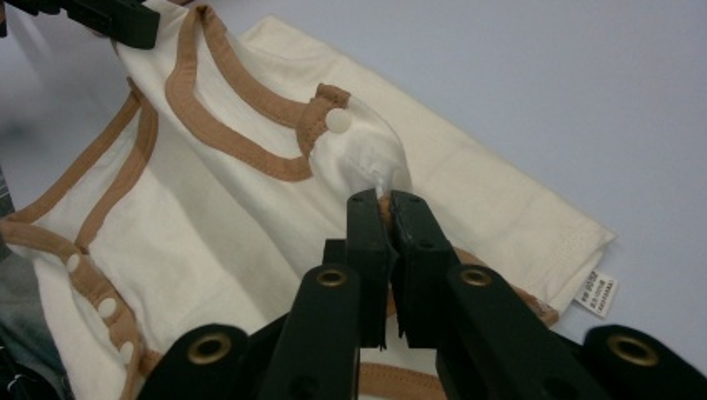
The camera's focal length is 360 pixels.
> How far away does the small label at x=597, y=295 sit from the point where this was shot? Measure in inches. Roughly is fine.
6 inches
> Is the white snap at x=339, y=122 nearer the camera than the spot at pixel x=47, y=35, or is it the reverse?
the white snap at x=339, y=122
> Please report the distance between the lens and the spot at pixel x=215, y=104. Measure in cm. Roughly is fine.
19 centimeters
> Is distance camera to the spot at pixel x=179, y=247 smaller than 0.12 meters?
no
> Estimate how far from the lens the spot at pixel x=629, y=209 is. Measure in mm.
175 millimeters
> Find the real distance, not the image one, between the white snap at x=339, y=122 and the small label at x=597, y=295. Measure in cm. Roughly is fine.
13 centimeters
